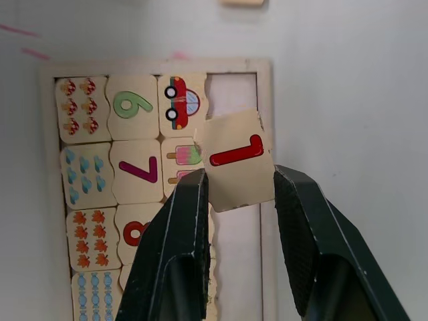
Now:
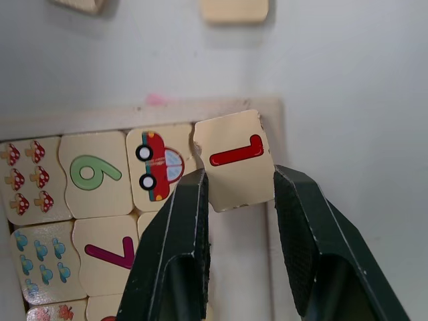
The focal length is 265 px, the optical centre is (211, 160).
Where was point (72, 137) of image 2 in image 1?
[117, 77]
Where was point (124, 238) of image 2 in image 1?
[150, 157]
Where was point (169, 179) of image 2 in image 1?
[188, 113]
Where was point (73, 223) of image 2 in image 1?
[112, 144]
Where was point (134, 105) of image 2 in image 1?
[165, 58]
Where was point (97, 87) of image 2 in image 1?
[138, 43]
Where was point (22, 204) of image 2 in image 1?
[73, 126]
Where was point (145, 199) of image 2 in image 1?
[169, 127]
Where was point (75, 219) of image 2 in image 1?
[113, 141]
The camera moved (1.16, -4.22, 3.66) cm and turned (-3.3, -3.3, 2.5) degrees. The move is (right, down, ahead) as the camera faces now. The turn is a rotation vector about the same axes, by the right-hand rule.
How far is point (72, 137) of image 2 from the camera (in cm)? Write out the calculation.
Match in image 1: (117, 77)
Lens distortion: small
Without the rotation = (117, 77) rotated by (3.3, 3.3, -2.5) degrees = (128, 66)
Shift in y = 66 - 137 = -71 px
Pixels from centre = 66 - 160 = -94 px
Depth = (focal length * move down - pixels from centre * move ahead) / shift = (265 * (-4.22) - (-94) * 3.66) / (-71) = (-1118.3 - (-344.04)) / (-71) = -774.26 / (-71) = 10.9 cm
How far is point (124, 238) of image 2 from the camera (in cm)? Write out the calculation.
Match in image 1: (150, 157)
Lens distortion: small
Without the rotation = (150, 157) rotated by (3.3, 3.3, -2.5) degrees = (165, 144)
Shift in y = 144 - 238 = -94 px
Pixels from centre = 144 - 160 = -16 px
Depth = (focal length * move down - pixels from centre * move ahead) / shift = (265 * (-4.22) - (-16) * 3.66) / (-94) = (-1118.3 - (-58.56)) / (-94) = -1059.74 / (-94) = 11.3 cm
